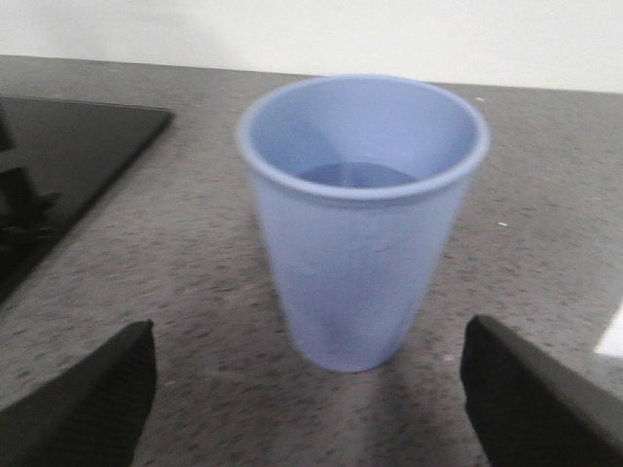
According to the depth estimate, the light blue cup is 5 inches from the camera.
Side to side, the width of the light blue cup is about 3 inches.
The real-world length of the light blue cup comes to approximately 4 inches.
